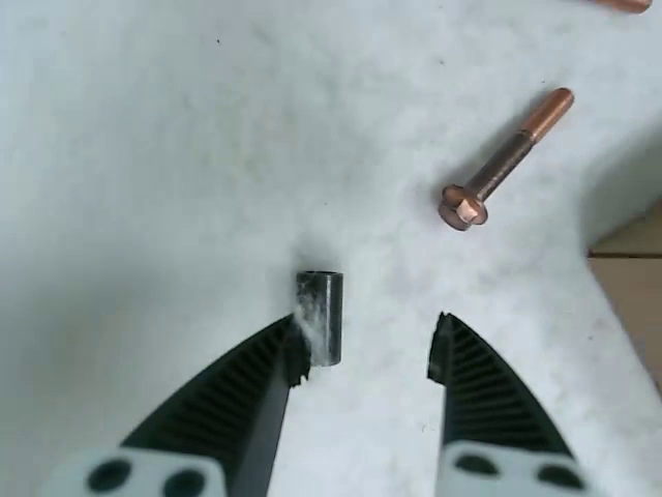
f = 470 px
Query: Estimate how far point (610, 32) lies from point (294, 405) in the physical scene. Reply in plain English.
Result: Estimated: 7.5 inches.
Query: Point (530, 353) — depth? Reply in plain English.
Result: I'd say 7.3 inches.
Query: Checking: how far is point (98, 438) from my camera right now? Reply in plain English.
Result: Point (98, 438) sits about 6.6 inches away.
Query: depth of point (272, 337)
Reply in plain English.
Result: It's about 4.7 inches away.
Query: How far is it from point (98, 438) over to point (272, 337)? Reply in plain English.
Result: About 3.8 inches apart.
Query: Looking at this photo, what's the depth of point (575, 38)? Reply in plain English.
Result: Looks like 7.2 inches.
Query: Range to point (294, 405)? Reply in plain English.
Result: Somewhere near 7.0 inches.
